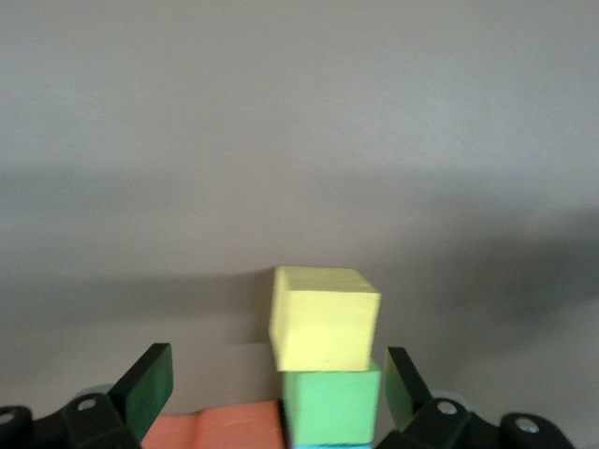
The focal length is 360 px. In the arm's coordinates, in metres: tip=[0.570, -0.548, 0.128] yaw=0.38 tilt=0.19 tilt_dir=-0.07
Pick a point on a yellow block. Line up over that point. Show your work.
Yellow block: at (324, 318)
Going straight down, the gripper lands at: (261, 278)
Offset right in the picture ~ 0.035 m
Offset up in the picture ~ -0.006 m
Picture right, in the arm's axes = (cos(yaw), sin(yaw)) = (cos(0.38), sin(0.38)) = (0.929, 0.371)
Picture up, in the arm's axes = (-sin(yaw), cos(yaw)) = (-0.371, 0.929)
Move = offset right * picture right + offset up * picture up = 0.035 * (0.929, 0.371) + (-0.006) * (-0.371, 0.929) = (0.035, 0.007) m
New position = tip + move = (0.570, -0.548) + (0.035, 0.007) = (0.605, -0.541) m
Distance to move = sqrt(0.035**2 + 0.007**2) = 0.036 m
Lined up to begin with (within 0.02 m)? 0.036 >= 0.02, so no
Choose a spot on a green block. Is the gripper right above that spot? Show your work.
Green block: at (331, 404)
Going straight down, the gripper lands at: (261, 278)
Offset right in the picture ~ 0.038 m
Offset up in the picture ~ -0.064 m
Picture right, in the arm's axes = (cos(yaw), sin(yaw)) = (cos(0.38), sin(0.38)) = (0.929, 0.371)
Picture up, in the arm's axes = (-sin(yaw), cos(yaw)) = (-0.371, 0.929)
Move = offset right * picture right + offset up * picture up = 0.038 * (0.929, 0.371) + (-0.064) * (-0.371, 0.929) = (0.059, -0.045) m
New position = tip + move = (0.570, -0.548) + (0.059, -0.045) = (0.629, -0.593) m
Distance to move = sqrt(0.059**2 + (-0.045)**2) = 0.074 m
Lined up (within 0.02 m)? 0.074 >= 0.02, so no
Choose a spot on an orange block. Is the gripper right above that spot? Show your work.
Orange block: at (220, 429)
Going straight down, the gripper lands at: (261, 278)
Offset right in the picture ~ -0.039 m
Offset up in the picture ~ -0.116 m
Picture right, in the arm's axes = (cos(yaw), sin(yaw)) = (cos(0.38), sin(0.38)) = (0.929, 0.371)
Picture up, in the arm's axes = (-sin(yaw), cos(yaw)) = (-0.371, 0.929)
Move = offset right * picture right + offset up * picture up = -0.039 * (0.929, 0.371) + (-0.116) * (-0.371, 0.929) = (0.007, -0.122) m
New position = tip + move = (0.570, -0.548) + (0.007, -0.122) = (0.577, -0.670) m
Distance to move = sqrt(0.007**2 + (-0.122)**2) = 0.122 m
Lined up (within 0.02 m)? 0.122 >= 0.02, so no
